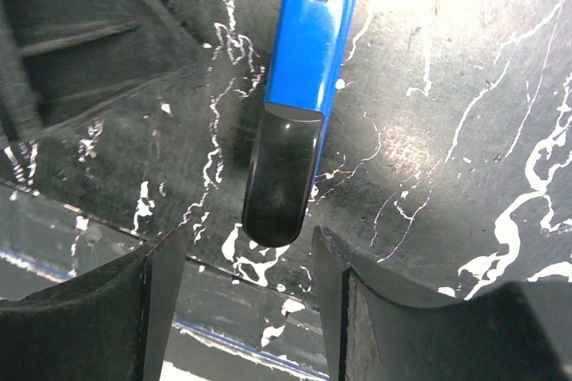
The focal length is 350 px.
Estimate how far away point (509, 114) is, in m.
0.171
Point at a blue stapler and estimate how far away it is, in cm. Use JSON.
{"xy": [314, 20], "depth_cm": 12.6}
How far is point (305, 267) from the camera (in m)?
0.232
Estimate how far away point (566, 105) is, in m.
0.165
